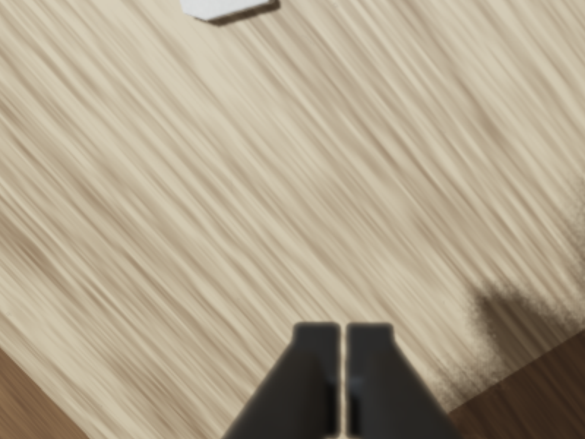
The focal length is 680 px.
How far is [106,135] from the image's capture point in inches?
8.59

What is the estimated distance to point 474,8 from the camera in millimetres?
181

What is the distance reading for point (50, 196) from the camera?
230mm

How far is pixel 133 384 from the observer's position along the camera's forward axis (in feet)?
0.801

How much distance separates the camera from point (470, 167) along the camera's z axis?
0.635ft

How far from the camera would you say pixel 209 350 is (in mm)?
233
